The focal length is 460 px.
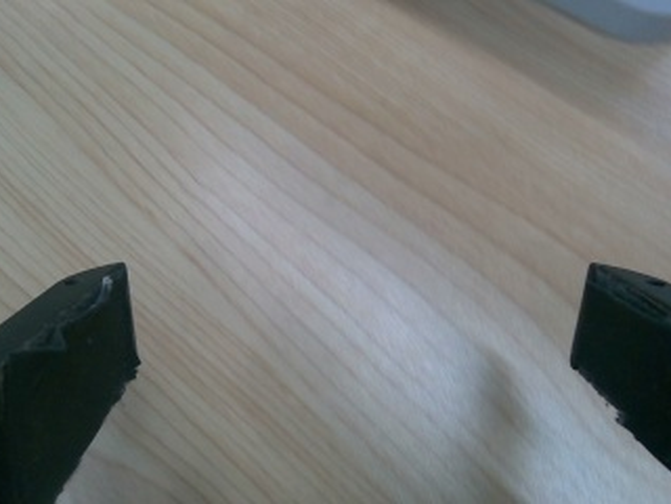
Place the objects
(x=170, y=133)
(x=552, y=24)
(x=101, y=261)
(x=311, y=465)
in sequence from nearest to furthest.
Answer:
1. (x=311, y=465)
2. (x=101, y=261)
3. (x=170, y=133)
4. (x=552, y=24)

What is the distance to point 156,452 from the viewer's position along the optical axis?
117 mm

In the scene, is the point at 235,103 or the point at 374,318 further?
the point at 235,103

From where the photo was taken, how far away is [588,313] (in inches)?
3.41

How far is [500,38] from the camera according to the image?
0.180m

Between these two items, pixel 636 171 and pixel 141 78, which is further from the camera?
pixel 141 78

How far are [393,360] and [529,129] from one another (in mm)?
95

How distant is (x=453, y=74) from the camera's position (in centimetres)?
17.2

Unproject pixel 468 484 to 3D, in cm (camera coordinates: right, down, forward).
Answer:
(3.3, 5.7, 11.4)

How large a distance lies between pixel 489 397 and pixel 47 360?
0.104 m

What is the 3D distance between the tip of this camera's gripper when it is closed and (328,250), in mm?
30

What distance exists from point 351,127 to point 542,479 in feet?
0.394

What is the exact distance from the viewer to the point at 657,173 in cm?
15.2

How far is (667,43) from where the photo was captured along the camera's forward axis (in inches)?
6.96

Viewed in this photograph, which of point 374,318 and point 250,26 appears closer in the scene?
point 374,318

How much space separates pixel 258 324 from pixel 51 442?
7.3 centimetres

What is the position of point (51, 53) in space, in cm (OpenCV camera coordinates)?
(-11.8, -8.2, 18.1)

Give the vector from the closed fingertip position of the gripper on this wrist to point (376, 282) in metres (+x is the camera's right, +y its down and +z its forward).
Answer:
(0.009, 0.003, 0.024)

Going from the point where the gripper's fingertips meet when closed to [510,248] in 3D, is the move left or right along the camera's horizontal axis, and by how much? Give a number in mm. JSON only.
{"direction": "right", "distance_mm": 50}

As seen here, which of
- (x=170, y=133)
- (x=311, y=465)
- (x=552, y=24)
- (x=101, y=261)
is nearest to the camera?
(x=311, y=465)

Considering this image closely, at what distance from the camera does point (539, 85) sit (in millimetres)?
169

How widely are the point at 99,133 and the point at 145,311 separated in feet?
0.245

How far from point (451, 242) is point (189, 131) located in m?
0.100

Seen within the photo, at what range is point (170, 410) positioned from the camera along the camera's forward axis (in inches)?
4.78

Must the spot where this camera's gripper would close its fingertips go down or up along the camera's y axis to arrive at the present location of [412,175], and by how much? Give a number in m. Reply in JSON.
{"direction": "up", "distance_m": 0.032}

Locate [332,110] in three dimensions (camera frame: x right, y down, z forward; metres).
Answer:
(-0.001, -0.052, 0.166)

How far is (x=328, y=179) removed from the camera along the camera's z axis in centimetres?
15.3
